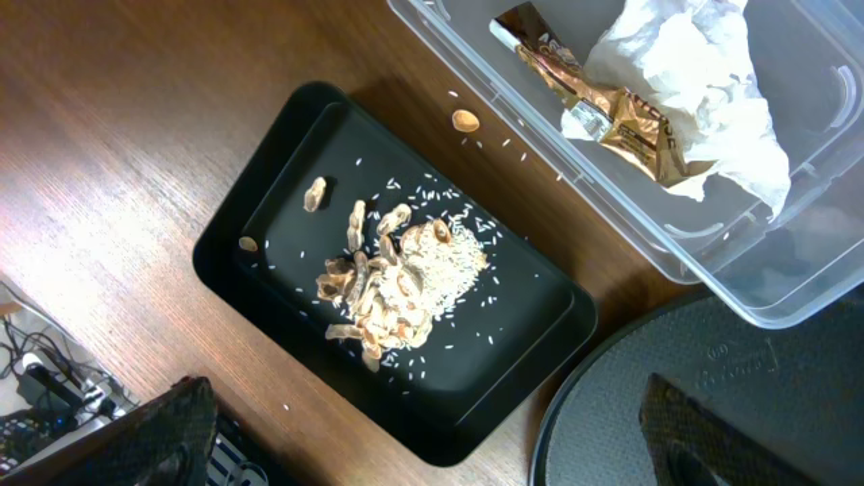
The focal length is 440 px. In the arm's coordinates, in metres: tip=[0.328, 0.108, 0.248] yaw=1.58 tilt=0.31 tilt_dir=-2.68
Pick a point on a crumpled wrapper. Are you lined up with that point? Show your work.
Crumpled wrapper: pixel (702, 95)
Going straight down, the gripper lands at: (477, 231)
Offset right in the image ≈ 0.142 m
Offset up in the image ≈ 0.097 m
Image right, in the arm's axes = (cos(yaw), sin(yaw)) = (cos(1.58), sin(1.58)) = (-0.009, 1.000)
Image up, in the arm's axes = (-sin(yaw), cos(yaw)) = (-1.000, -0.009)
Move = offset right × image right + offset up × image up = 0.142 × (-0.009, 1.000) + 0.097 × (-1.000, -0.009) = (-0.098, 0.141) m
Target = tip + move = (0.328, 0.108) + (-0.098, 0.141) = (0.230, 0.249) m
Distance to move = √((-0.098)² + 0.141²) = 0.172 m
Lined up (within 0.02 m)? 0.172 ≥ 0.02, so no
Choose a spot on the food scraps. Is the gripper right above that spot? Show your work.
Food scraps: pixel (384, 277)
Going straight down, the gripper lands at: (477, 231)
Offset right in the image ≈ -0.074 m
Offset up in the image ≈ -0.038 m
Image right, in the arm's axes = (cos(yaw), sin(yaw)) = (cos(1.58), sin(1.58)) = (-0.009, 1.000)
Image up, in the arm's axes = (-sin(yaw), cos(yaw)) = (-1.000, -0.009)
Move = offset right × image right + offset up × image up = -0.074 × (-0.009, 1.000) + (-0.038) × (-1.000, -0.009) = (0.039, -0.074) m
Target = tip + move = (0.328, 0.108) + (0.039, -0.074) = (0.367, 0.034) m
Distance to move = √(0.039² + (-0.074)²) = 0.084 m
Lined up (within 0.02 m)? 0.084 ≥ 0.02, so no
